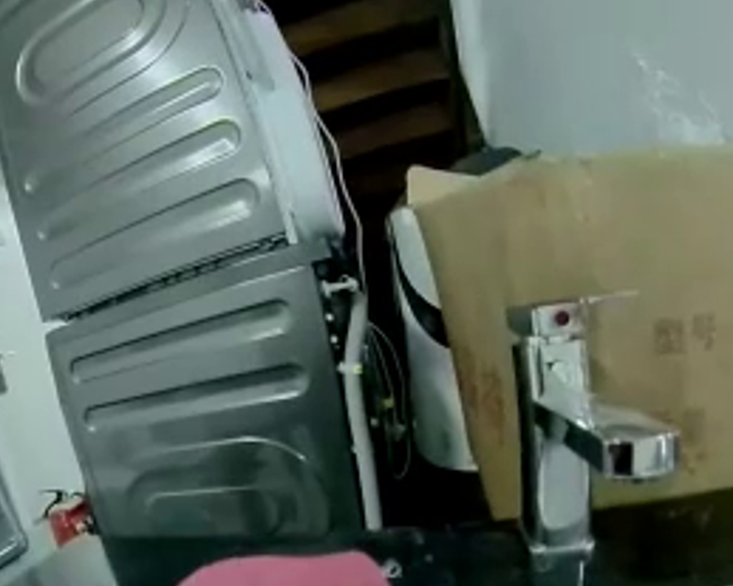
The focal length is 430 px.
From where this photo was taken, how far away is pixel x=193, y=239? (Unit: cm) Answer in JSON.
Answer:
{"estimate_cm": 61.7}
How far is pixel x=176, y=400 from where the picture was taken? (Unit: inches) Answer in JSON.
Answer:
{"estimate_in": 24.1}
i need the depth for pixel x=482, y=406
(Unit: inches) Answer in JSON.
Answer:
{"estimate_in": 21.8}
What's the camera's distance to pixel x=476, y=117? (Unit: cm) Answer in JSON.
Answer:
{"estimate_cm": 240.3}
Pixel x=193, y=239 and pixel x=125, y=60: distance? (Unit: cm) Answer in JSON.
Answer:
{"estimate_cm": 33.1}
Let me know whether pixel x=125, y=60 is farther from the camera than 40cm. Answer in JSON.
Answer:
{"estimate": true}
